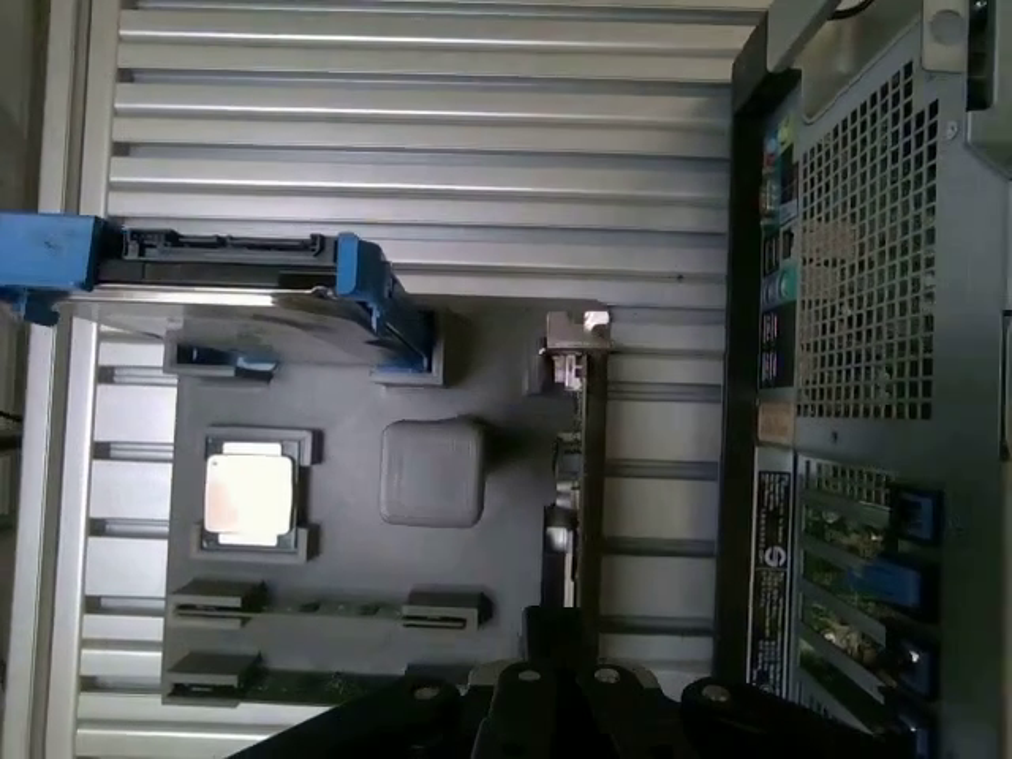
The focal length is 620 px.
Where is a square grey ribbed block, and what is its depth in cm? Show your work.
Pixel: (434, 459)
Endpoints: (431, 422), (431, 527)
Apparent size = 527 - 422 = 105 px
True size: about 2.9 cm
Depth = focal length * true size / apparent size = 620 * 2.9 / 105 = 17.1 cm
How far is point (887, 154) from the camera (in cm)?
20.1
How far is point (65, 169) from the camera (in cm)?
33.1
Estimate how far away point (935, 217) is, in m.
0.175
